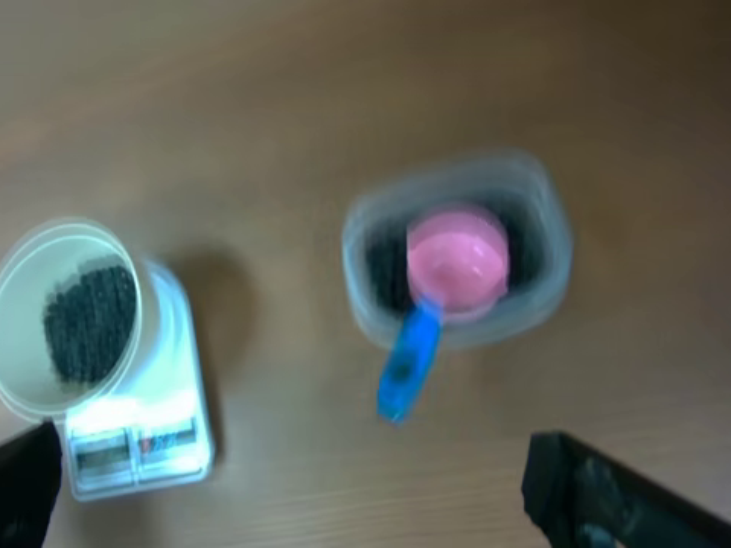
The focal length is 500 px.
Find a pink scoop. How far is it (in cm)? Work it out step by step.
Position in the image: (456, 241)
Opposite edges: (408, 264), (507, 264)
Span in the image = 507 − 408 = 99 px
Real span ≈ 7.3 cm
Distance from the camera = focal length × real span ÷ span in the image = 500 × 7.3 ÷ 99 = 36.9 cm
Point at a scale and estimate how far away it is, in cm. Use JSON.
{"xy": [139, 433], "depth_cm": 47.4}
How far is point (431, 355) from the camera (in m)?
0.35
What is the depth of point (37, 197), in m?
0.61
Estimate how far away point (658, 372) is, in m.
0.38
